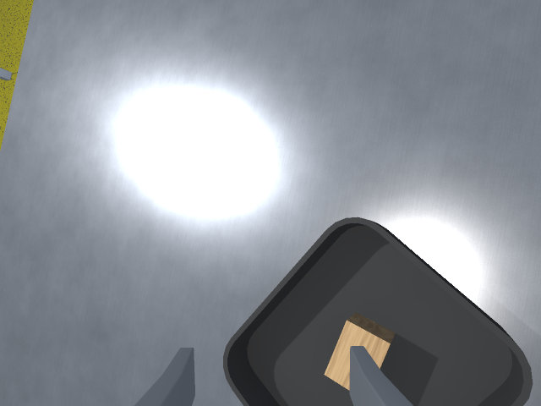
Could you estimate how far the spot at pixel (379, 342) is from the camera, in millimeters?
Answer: 240 millimeters.
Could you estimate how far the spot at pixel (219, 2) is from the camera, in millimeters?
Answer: 382 millimeters.
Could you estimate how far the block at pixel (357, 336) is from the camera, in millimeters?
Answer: 247 millimeters.
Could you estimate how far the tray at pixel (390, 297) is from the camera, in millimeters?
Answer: 272 millimeters.
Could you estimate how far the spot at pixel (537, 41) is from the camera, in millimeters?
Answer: 251 millimeters.
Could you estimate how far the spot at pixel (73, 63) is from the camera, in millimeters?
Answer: 481 millimeters.
